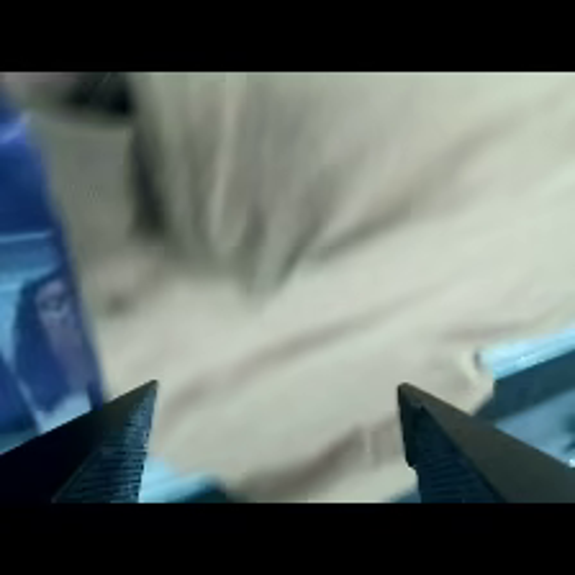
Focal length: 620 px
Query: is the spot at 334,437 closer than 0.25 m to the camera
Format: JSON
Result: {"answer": false}
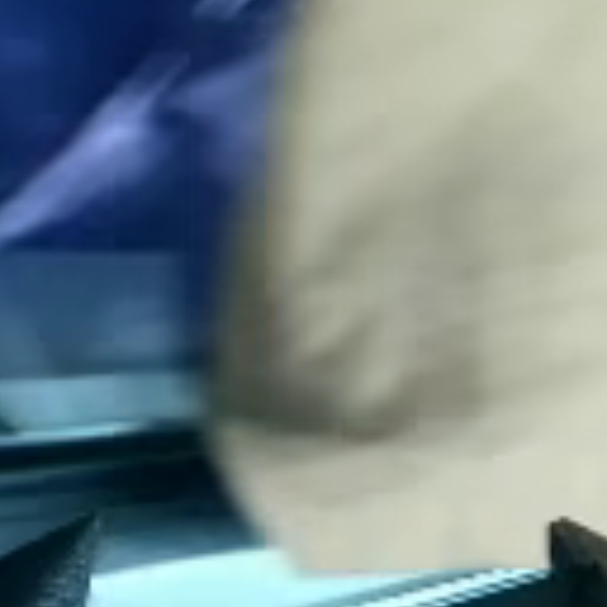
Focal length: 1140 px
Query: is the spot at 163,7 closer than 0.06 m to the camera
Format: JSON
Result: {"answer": false}
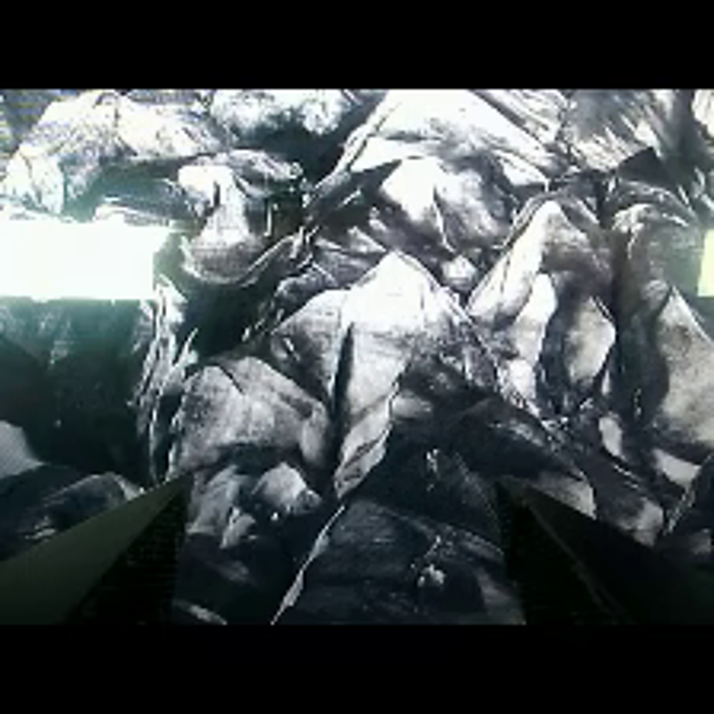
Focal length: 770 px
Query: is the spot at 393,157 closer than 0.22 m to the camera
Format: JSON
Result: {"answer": false}
